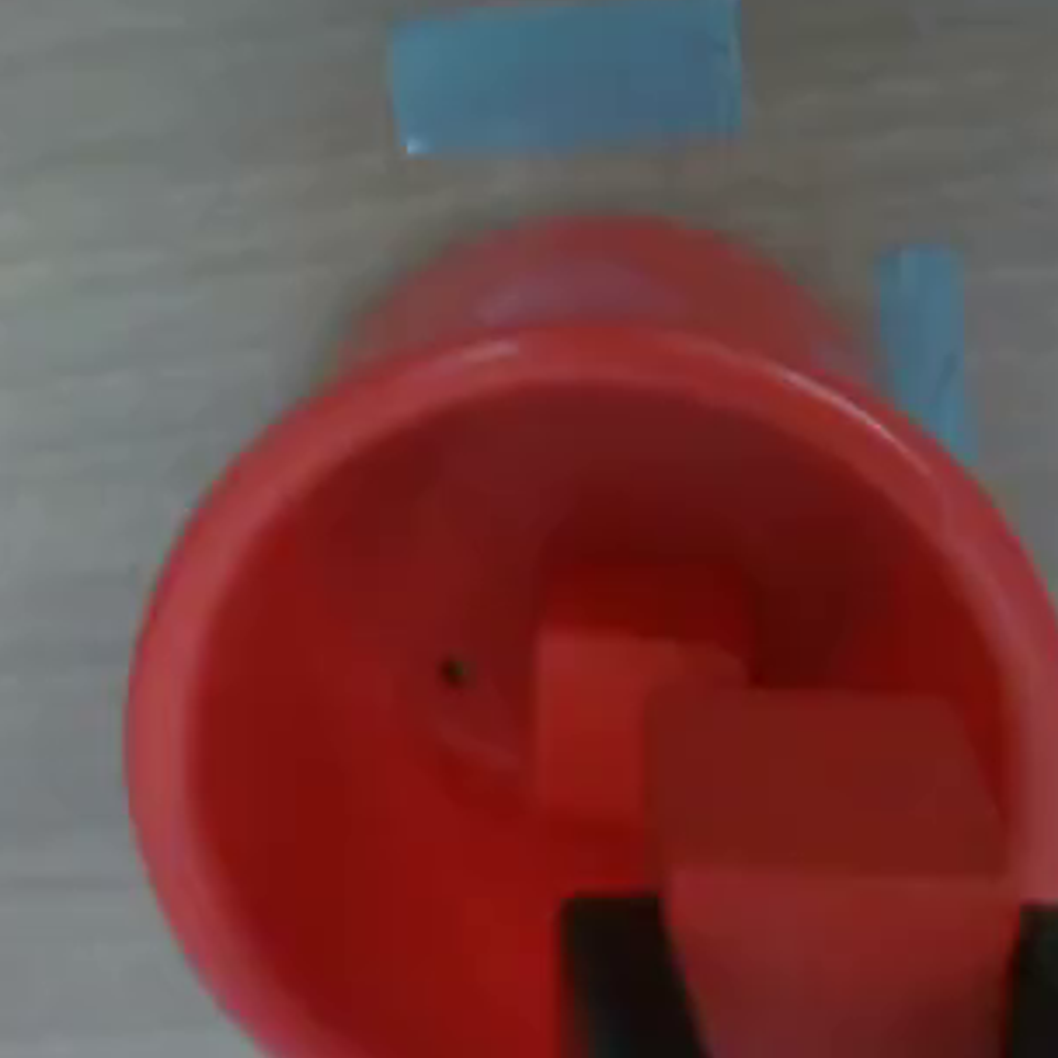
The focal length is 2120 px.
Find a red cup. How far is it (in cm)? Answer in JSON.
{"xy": [381, 704], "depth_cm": 27.6}
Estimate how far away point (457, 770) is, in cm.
27.8
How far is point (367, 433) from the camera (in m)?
0.208
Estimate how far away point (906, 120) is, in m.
0.265
